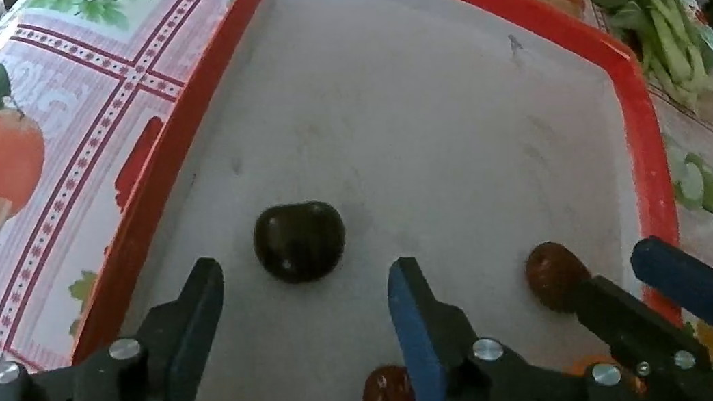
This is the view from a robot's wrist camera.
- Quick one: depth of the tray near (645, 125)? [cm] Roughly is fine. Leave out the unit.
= 16
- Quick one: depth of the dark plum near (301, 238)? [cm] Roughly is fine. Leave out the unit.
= 12
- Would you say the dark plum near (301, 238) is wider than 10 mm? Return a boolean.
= True
